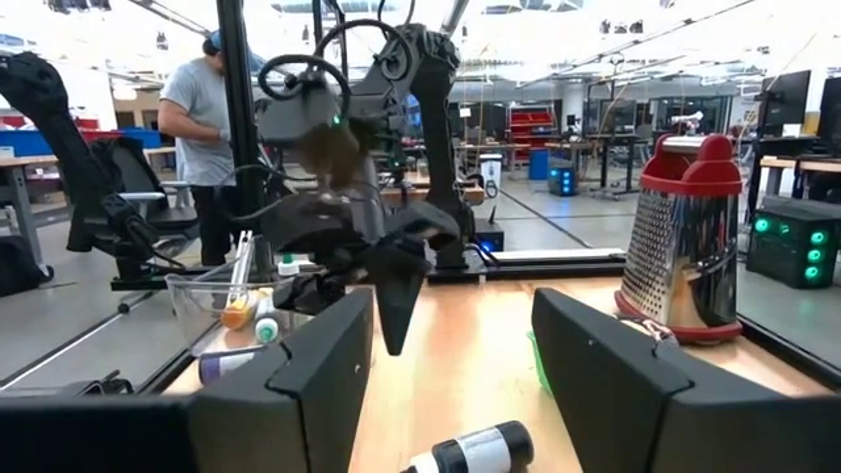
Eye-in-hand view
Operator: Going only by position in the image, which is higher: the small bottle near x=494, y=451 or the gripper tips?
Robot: the gripper tips
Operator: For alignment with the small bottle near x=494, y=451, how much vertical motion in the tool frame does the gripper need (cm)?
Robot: down by 21.7
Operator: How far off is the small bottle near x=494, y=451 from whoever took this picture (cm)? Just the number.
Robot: 32.8
